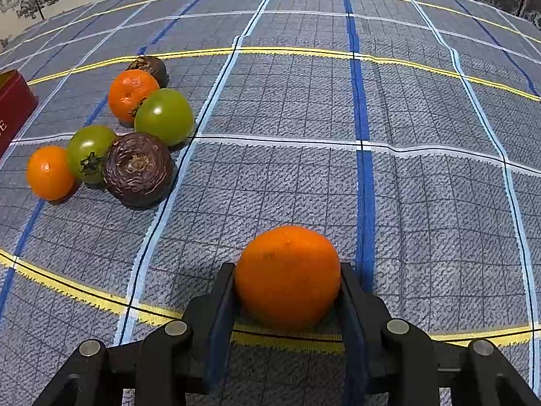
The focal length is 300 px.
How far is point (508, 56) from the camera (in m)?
0.256
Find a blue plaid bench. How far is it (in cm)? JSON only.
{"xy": [432, 182], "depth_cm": 15.0}
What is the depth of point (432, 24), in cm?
28.6
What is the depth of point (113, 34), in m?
0.304
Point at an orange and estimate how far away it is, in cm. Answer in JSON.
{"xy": [287, 276], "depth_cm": 9.4}
